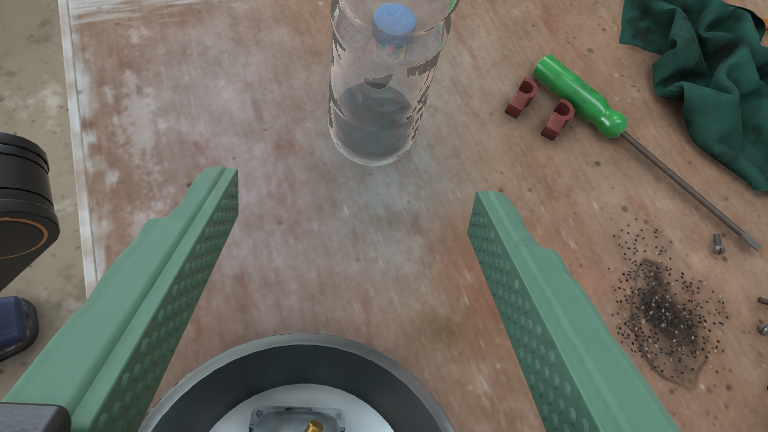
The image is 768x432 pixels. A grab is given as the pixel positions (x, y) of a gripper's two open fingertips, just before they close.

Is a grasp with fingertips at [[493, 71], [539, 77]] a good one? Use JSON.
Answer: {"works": false, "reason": "misses"}

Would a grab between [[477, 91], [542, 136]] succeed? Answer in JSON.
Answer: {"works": false, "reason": "blocked"}

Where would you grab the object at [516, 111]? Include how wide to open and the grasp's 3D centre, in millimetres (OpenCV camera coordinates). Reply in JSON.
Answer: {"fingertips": [[504, 90], [538, 111]], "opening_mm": 30, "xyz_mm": [103, -86, 378]}

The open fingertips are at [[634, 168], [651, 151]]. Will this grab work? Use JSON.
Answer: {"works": true}

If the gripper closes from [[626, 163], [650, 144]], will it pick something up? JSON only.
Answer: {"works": true}

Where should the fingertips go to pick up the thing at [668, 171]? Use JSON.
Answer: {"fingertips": [[628, 163], [648, 144]]}

